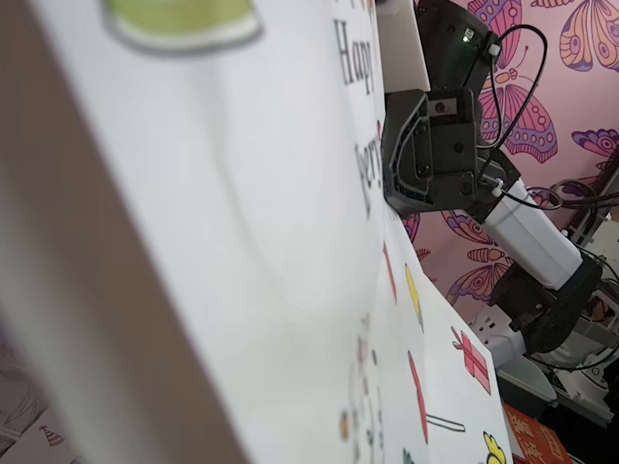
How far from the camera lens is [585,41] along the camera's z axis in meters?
0.63

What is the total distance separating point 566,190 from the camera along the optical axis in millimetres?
687

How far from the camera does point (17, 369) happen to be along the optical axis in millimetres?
558

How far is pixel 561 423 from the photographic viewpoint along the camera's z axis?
111.1cm

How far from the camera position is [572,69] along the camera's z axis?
0.64 meters

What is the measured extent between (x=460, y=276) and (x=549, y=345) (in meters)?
0.31

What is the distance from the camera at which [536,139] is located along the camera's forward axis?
0.68 m

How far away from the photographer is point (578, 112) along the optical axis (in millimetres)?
654

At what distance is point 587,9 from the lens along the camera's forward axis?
0.62m

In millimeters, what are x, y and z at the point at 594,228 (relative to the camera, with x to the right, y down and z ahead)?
(491, -7, 660)

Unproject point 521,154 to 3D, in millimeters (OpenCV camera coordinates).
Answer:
(366, -125, 687)

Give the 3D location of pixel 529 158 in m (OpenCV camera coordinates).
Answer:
(0.381, -0.120, 0.686)

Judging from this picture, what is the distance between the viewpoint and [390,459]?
98 millimetres
